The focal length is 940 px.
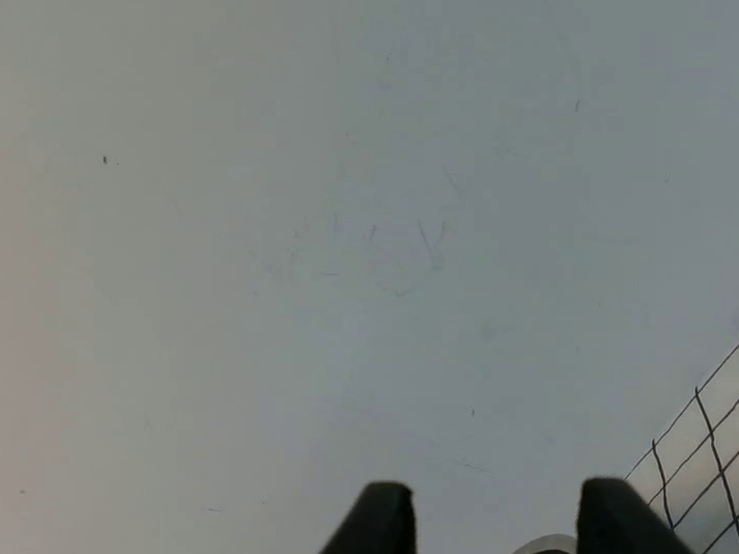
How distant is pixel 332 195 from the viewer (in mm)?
558

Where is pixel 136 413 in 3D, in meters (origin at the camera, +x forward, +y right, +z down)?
(0.635, -0.152, 0.091)

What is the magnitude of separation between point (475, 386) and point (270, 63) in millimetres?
237

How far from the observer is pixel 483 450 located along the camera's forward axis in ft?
2.050

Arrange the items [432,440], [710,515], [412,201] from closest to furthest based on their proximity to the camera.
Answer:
[710,515], [412,201], [432,440]

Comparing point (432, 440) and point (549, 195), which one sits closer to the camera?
point (549, 195)

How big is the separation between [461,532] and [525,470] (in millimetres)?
70

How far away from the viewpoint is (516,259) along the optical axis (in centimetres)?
56.4

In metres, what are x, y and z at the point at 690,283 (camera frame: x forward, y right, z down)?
(0.558, 0.196, 0.004)

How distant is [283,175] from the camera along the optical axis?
0.555m

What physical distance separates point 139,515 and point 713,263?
42.5cm

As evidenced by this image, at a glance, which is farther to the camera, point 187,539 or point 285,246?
point 187,539

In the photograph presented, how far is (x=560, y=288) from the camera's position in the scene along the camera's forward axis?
1.866 ft

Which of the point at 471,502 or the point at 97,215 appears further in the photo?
the point at 471,502

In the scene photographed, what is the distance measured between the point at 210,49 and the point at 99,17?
59 millimetres

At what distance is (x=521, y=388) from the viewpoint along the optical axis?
60.1cm

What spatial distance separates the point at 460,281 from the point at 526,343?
0.061 meters

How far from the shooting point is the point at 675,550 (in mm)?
92

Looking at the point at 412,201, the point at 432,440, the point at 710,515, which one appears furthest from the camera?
the point at 432,440

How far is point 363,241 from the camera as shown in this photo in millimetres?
569

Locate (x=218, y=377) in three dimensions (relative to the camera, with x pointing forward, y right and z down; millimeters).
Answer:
(618, -97, 66)

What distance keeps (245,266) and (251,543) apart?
218 millimetres

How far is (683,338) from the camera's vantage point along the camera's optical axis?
22.63 inches
